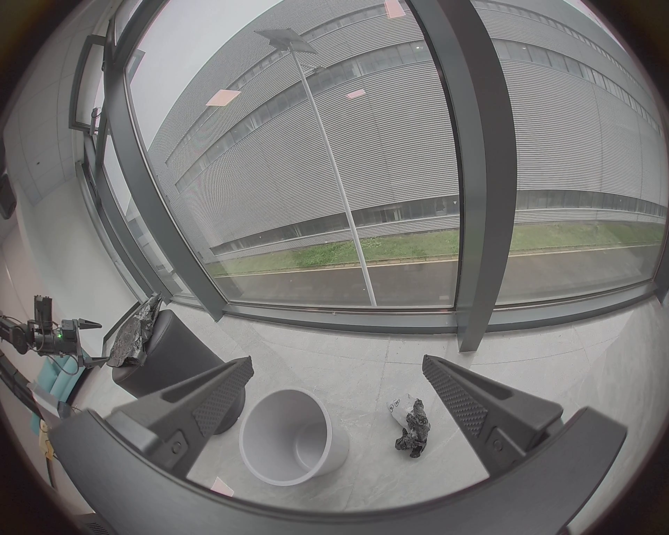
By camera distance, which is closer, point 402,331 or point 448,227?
point 448,227

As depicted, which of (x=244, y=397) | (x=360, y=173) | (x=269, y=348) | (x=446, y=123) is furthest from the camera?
(x=269, y=348)

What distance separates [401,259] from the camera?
573 millimetres

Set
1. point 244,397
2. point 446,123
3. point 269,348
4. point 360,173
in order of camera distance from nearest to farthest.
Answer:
point 446,123 → point 360,173 → point 244,397 → point 269,348

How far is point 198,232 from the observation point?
2.794 feet

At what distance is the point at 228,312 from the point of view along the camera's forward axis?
112.7cm

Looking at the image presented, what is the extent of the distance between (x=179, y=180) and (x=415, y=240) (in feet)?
3.598

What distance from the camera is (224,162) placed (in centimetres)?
55.2

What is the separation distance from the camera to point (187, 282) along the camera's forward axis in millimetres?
979

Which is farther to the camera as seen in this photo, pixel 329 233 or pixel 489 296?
pixel 329 233

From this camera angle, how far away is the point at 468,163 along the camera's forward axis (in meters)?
0.298

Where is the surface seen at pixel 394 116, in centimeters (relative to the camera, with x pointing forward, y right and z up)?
(34.0, 14.3, 36.5)

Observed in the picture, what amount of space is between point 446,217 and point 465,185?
11.0 centimetres

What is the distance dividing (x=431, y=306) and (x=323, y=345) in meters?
0.473

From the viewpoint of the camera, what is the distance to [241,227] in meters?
0.722

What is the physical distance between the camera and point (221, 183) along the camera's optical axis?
2.019ft

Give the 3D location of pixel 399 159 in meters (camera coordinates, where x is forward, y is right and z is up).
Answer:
(0.402, 0.163, 0.279)

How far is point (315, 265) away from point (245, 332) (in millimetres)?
627

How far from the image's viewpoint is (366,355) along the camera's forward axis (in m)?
0.650

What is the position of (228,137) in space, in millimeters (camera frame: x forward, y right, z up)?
(486, -371, 461)

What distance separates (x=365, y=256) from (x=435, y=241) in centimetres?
23.2

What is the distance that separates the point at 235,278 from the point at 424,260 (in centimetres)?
98.2
